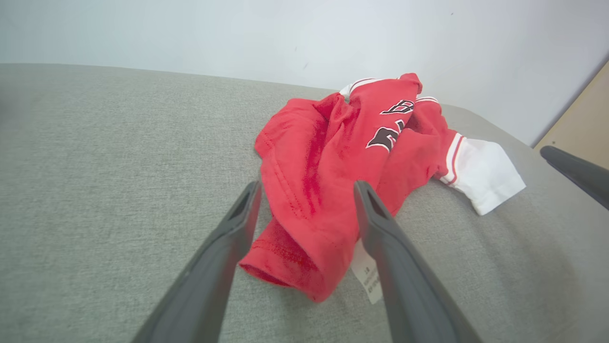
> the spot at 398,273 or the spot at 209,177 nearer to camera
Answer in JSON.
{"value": "spot at 398,273"}
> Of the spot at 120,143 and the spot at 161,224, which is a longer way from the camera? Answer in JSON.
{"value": "spot at 120,143"}
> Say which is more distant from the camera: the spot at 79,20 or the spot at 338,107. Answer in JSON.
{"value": "spot at 79,20"}
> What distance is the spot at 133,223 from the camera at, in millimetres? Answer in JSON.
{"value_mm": 157}
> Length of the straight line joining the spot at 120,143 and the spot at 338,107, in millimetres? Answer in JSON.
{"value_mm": 220}
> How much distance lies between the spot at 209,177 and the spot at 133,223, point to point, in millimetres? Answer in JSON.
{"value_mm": 64}
